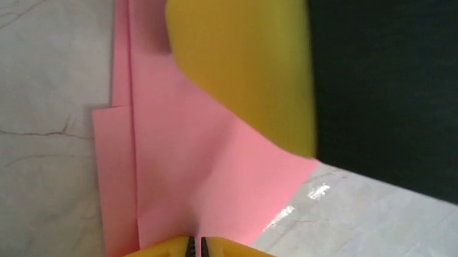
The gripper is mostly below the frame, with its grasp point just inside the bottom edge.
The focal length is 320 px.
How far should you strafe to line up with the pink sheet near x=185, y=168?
left by 3 millimeters

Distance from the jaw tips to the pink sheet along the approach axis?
6 millimeters

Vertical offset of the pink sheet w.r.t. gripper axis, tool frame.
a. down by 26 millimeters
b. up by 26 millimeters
b. up by 26 millimeters

